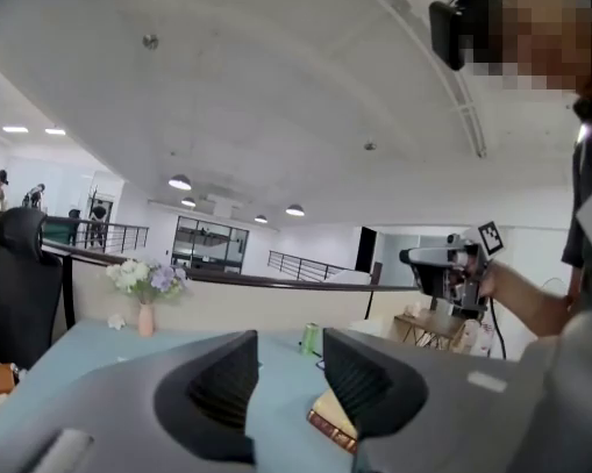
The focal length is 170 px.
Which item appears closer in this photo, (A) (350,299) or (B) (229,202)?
(A) (350,299)

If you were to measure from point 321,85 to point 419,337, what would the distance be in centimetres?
334.6

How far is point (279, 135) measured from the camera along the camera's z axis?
315.0 cm

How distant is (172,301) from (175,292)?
0.349ft

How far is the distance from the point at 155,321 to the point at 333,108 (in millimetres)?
3226

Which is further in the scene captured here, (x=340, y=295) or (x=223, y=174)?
(x=223, y=174)

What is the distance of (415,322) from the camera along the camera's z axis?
1381 mm

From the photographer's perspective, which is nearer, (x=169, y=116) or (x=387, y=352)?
(x=387, y=352)

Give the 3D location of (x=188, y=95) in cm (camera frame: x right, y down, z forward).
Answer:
(-170.1, -233.5, 213.2)

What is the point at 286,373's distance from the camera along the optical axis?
20.69 inches

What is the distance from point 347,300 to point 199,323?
0.922 m

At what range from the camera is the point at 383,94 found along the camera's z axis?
77.89 inches

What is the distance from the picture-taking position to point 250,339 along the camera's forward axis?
0.283 feet

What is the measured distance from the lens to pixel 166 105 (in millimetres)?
2206

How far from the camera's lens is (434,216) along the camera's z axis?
2840 mm

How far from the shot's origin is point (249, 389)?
7.7 cm

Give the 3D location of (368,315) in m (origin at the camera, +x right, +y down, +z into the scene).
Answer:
(0.585, 0.630, 1.281)
